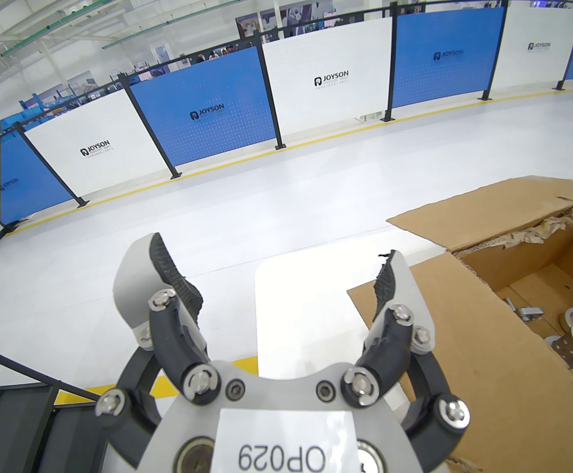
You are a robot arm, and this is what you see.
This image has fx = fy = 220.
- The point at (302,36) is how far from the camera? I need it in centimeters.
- 204.4 centimeters
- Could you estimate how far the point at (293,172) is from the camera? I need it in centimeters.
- 218.8 centimeters
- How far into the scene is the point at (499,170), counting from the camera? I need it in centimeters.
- 158.2 centimeters
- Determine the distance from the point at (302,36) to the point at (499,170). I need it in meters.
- 2.178 meters
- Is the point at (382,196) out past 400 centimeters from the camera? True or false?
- False
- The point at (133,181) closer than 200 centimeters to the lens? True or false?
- False
